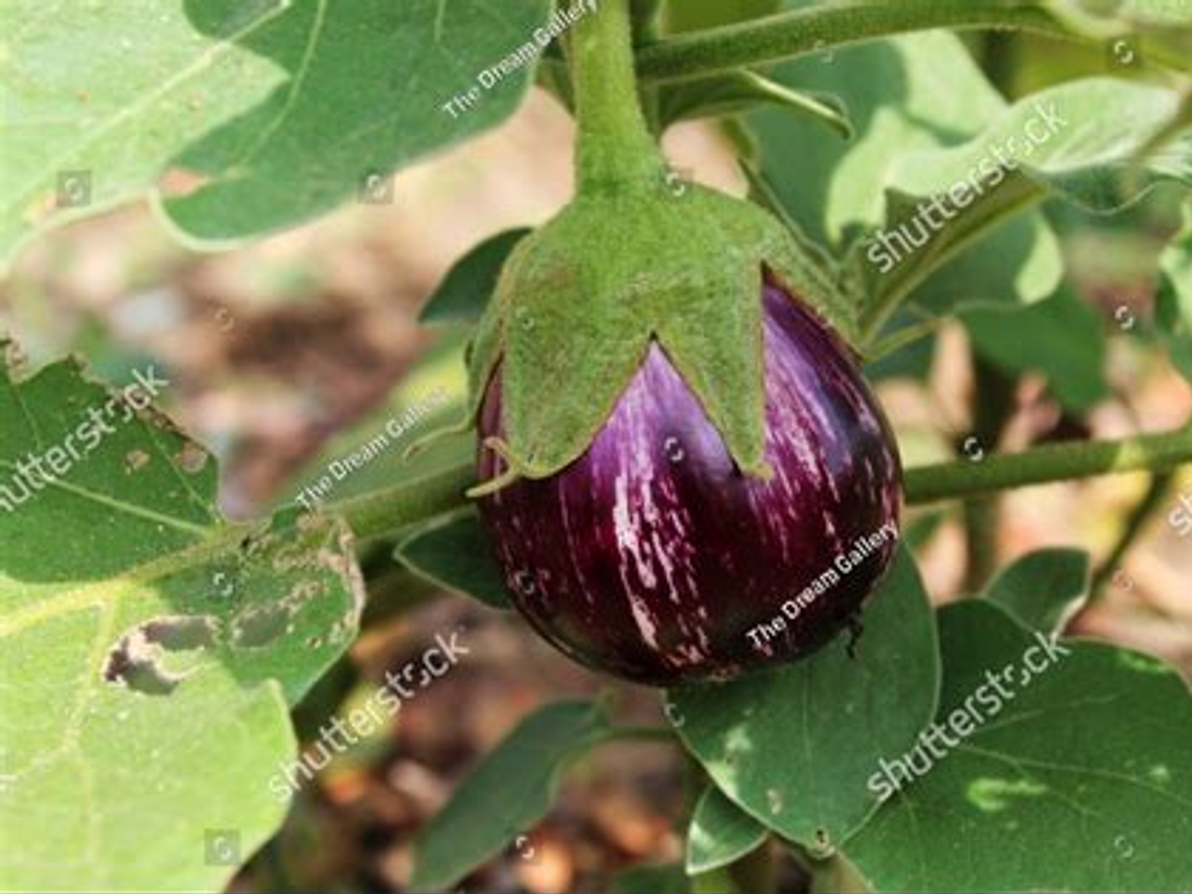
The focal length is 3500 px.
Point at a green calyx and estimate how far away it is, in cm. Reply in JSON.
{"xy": [634, 307], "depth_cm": 55.1}
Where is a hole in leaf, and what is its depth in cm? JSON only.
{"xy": [151, 654], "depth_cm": 57.5}
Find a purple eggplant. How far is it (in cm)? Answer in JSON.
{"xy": [705, 520], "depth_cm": 55.0}
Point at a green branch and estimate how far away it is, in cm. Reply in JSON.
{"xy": [920, 481], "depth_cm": 64.5}
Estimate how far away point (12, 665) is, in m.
0.568
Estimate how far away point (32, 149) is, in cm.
51.6
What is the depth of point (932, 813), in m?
0.619
